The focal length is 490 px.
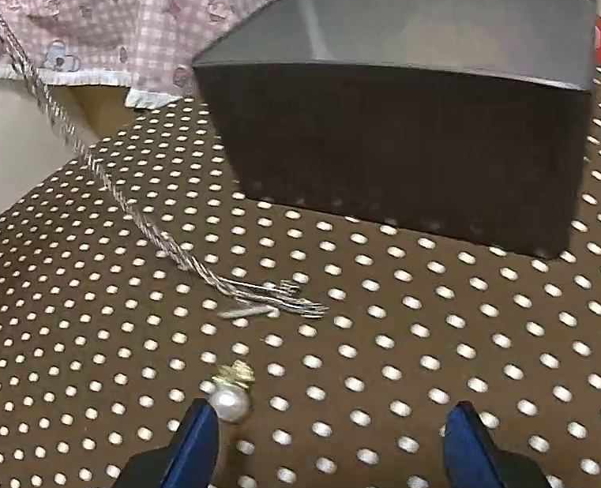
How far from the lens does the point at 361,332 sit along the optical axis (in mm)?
155

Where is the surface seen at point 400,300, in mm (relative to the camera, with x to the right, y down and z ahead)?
(33, 19, 160)

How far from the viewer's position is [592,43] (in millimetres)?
128

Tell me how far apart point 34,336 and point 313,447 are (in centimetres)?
14.0

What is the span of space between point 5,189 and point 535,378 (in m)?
0.982

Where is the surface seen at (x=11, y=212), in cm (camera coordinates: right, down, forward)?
(-19.0, -2.4, 28.0)

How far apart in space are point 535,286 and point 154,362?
136mm

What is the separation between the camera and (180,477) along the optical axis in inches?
3.31

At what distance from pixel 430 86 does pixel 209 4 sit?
66.0 centimetres

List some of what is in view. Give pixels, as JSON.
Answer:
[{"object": "silver chain", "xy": [46, 106]}]

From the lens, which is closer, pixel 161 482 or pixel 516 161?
pixel 161 482

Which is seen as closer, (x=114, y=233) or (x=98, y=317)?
(x=98, y=317)

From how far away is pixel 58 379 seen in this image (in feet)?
0.568

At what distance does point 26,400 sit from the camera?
0.171 m

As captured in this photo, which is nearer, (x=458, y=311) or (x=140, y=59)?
(x=458, y=311)

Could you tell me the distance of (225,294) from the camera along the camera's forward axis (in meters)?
0.182

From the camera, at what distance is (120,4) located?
74.4 centimetres

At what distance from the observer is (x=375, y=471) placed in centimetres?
12.2
